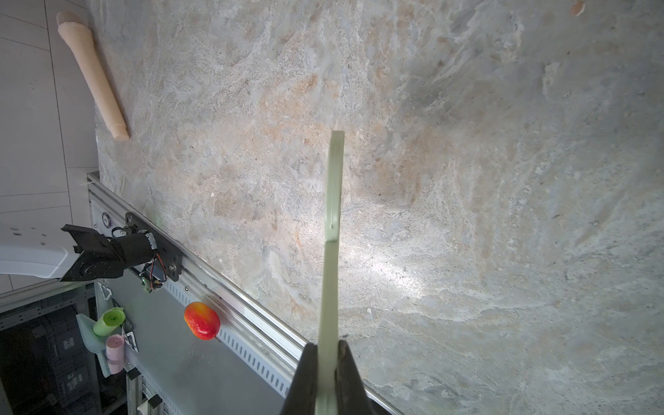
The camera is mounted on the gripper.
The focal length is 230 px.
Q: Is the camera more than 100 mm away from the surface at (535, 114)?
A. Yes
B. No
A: A. Yes
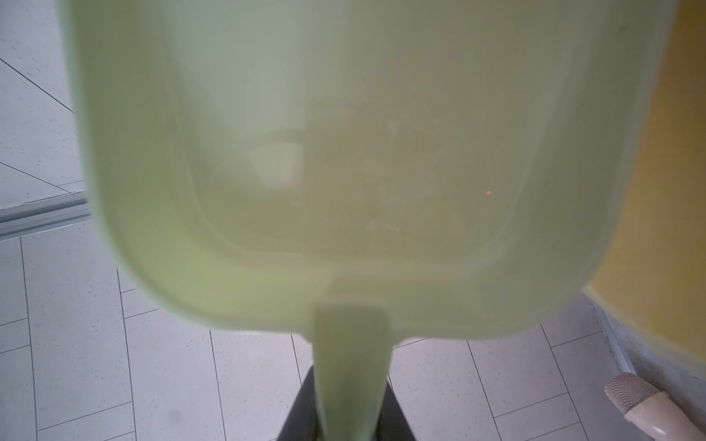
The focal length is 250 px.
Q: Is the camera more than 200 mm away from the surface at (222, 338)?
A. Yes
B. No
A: A. Yes
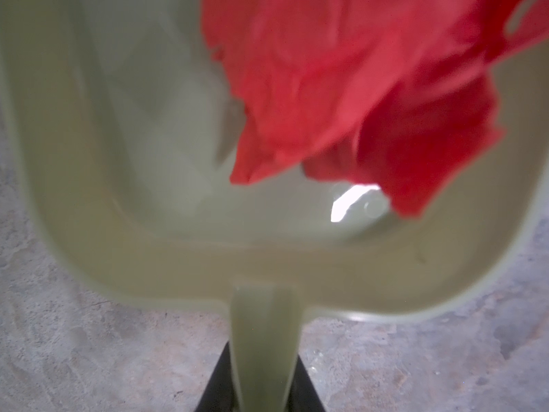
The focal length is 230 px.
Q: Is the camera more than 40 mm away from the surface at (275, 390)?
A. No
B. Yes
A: B. Yes
